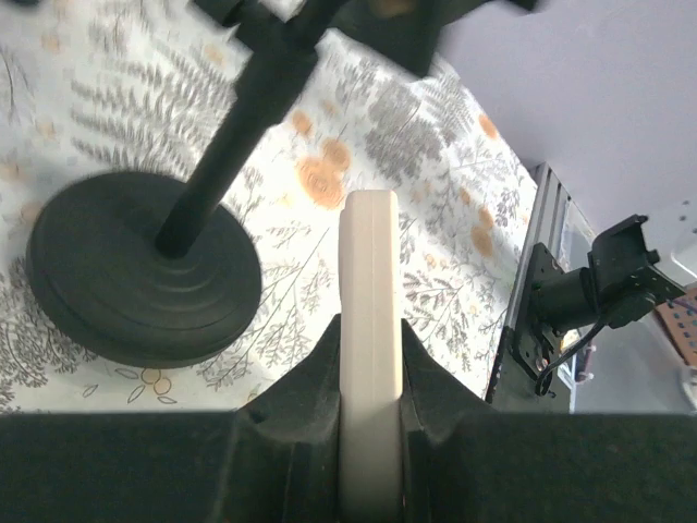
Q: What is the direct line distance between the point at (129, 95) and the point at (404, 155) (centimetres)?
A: 26.4
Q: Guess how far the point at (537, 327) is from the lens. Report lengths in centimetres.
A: 49.8
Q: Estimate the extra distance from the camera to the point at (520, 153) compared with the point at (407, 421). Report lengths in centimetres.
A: 68.8
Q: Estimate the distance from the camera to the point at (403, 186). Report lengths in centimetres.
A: 45.5
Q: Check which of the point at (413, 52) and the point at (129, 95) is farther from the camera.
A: point at (129, 95)
